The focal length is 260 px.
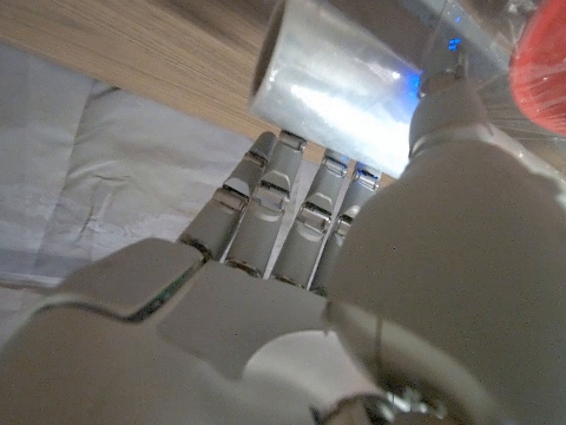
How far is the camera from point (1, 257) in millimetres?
253

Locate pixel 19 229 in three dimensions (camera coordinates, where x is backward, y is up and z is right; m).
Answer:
(-0.260, -0.015, -0.244)

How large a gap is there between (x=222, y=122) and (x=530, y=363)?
343mm

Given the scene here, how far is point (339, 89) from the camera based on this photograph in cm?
10.1

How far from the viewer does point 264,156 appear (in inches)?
5.42

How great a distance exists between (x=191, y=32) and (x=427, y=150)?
195 millimetres

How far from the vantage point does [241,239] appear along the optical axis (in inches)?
4.29

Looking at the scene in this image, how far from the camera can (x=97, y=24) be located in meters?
0.213

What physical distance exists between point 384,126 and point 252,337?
9.7cm

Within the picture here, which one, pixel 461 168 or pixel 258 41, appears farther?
pixel 258 41

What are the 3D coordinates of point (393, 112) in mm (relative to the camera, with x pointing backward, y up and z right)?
(-109, 39, 47)

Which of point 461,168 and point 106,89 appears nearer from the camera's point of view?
point 461,168

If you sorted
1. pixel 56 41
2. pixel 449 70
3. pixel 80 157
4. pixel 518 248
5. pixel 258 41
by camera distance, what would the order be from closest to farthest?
pixel 518 248
pixel 449 70
pixel 258 41
pixel 56 41
pixel 80 157

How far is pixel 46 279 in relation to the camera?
26.4 cm

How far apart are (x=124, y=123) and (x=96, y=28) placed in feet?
0.342

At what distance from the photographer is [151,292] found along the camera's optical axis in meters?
0.063

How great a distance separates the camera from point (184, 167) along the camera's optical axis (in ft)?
1.085

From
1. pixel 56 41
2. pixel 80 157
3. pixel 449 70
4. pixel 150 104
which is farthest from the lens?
pixel 150 104

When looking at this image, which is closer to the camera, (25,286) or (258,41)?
(258,41)

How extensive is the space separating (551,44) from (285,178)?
11.0cm

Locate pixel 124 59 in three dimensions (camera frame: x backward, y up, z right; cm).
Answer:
(-25.0, 12.7, -14.1)

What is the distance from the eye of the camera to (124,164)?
0.304 metres
